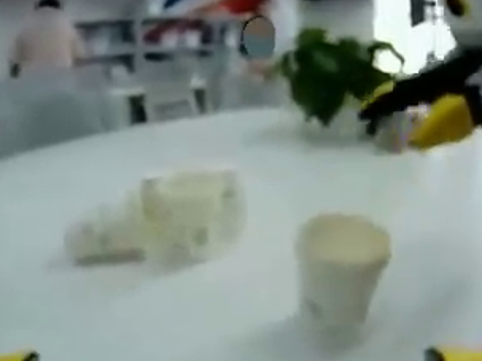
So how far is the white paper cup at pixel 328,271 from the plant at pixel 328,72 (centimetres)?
My estimate is 62.6cm.
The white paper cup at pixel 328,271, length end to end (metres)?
0.087m or so.
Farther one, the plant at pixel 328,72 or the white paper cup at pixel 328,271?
The plant is deeper.
